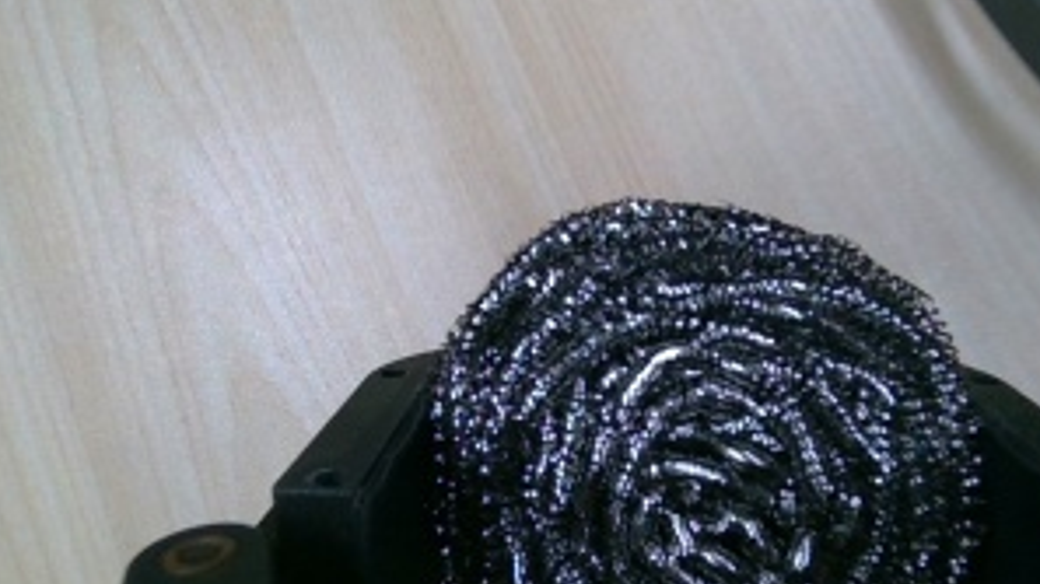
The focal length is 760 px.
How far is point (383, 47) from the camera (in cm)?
15.8
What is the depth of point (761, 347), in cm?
6.2
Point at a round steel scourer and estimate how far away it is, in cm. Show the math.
Location: (709, 484)
Opposite edges: (442, 480), (975, 480)
Size in the image = 975 - 442 = 533 px
True size: about 4.7 cm
Depth = focal length * true size / size in the image = 760 * 4.7 / 533 = 6.7 cm
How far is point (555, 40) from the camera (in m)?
0.15
